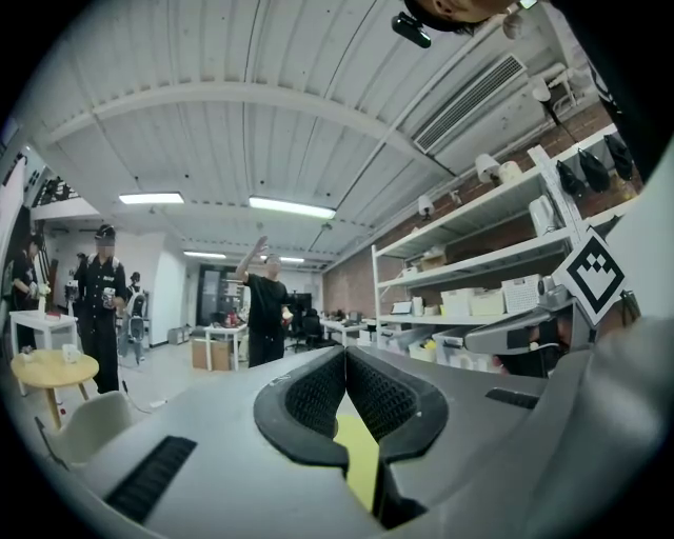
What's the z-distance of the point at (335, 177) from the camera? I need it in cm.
207.4 cm.
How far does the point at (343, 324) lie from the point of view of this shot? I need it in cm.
327.1 cm.
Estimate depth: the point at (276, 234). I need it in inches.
145.5 in.
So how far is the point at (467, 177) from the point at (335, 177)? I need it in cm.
171.6 cm.
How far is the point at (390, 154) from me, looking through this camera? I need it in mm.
1687 mm.
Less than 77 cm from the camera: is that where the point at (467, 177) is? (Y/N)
N.
